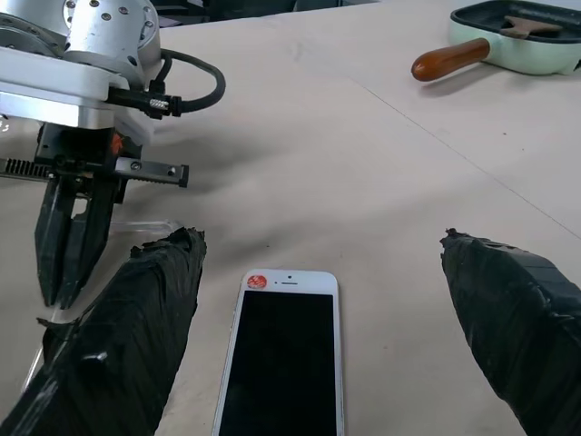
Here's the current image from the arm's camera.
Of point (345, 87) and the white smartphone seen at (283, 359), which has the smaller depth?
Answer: It's the white smartphone seen at (283, 359).
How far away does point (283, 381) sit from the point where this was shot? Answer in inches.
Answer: Approximately 6.5 inches.
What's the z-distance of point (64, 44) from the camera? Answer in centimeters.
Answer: The depth is 20.3 centimeters.
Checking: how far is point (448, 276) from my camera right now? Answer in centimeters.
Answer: Roughly 9.7 centimeters.
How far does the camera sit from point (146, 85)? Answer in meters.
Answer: Somewhere near 0.229 meters.
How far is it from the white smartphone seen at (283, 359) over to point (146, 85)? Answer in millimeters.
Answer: I'd say 185 millimeters.
